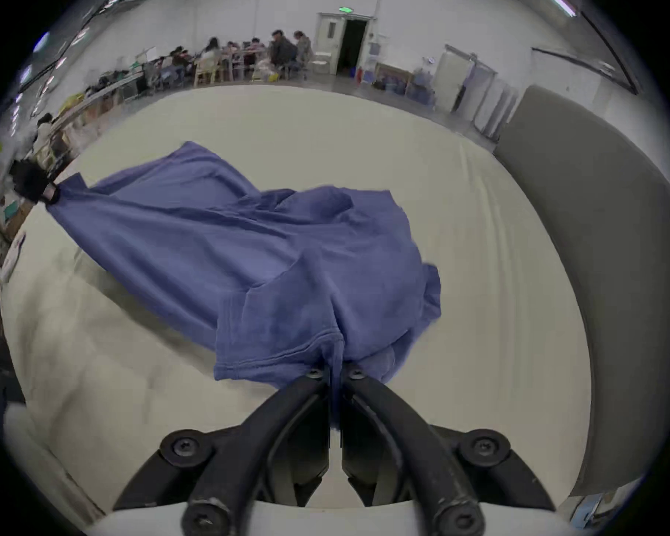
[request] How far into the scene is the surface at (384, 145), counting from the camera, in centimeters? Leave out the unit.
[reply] 46.3
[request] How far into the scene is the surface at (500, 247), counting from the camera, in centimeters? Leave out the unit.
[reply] 33.1
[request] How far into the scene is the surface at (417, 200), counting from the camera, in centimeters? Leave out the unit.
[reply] 34.7
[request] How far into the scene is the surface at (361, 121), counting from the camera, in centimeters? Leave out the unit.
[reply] 55.8
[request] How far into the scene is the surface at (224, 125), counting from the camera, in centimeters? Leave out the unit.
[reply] 42.2
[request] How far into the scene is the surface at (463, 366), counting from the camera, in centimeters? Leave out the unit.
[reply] 20.0
